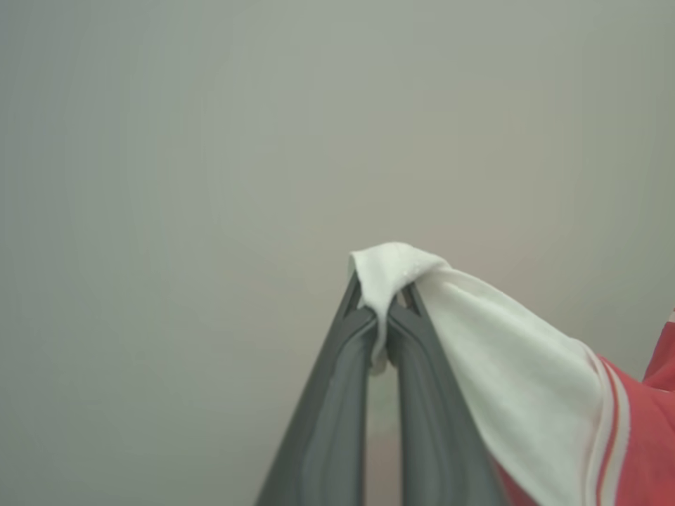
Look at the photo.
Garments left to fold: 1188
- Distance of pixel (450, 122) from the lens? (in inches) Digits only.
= 12.4
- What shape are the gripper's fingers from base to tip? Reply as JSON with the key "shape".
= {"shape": "tapered"}
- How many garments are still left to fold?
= There are 1188 garments left to fold.
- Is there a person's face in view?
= No, there is no face in view.
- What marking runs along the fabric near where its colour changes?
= thin stripes
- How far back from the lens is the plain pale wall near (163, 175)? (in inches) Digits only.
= 11.0
